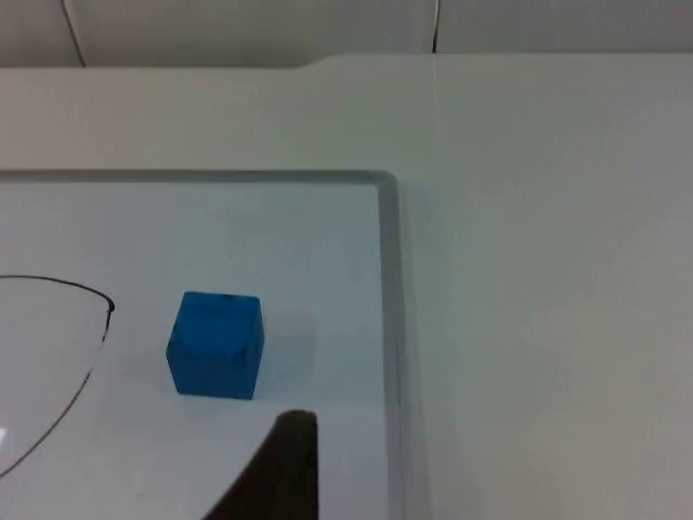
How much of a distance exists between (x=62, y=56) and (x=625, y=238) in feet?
2.035

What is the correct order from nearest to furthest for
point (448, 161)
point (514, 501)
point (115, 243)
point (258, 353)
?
point (514, 501) → point (258, 353) → point (115, 243) → point (448, 161)

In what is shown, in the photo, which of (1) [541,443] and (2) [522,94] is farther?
(2) [522,94]

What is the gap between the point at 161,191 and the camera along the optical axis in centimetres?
58.1

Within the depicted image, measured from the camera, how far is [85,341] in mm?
473

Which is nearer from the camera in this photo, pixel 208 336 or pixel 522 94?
pixel 208 336

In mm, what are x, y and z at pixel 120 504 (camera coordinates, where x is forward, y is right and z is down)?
(395, -133, 134)

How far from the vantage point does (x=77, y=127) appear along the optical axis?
64.9cm

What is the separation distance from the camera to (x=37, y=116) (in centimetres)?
66.0

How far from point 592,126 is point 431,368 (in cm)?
34.1

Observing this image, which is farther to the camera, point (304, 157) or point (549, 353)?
point (304, 157)

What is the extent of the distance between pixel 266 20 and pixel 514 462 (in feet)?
1.751

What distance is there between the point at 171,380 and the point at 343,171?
9.88 inches

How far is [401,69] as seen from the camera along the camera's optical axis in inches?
28.49

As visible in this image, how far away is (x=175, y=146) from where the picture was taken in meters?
0.630

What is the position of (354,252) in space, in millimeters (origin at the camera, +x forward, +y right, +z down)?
(532, 8, -21)

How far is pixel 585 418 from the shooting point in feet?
1.431

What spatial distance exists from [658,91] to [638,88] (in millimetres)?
21

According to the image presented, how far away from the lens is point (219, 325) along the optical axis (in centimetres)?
41.9

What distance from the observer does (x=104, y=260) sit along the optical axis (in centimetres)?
52.5

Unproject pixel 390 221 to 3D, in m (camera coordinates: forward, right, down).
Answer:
(0.557, 0.038, -0.048)

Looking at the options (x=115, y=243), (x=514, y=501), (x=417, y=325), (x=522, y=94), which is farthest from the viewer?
(x=522, y=94)

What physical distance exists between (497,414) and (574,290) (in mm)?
131
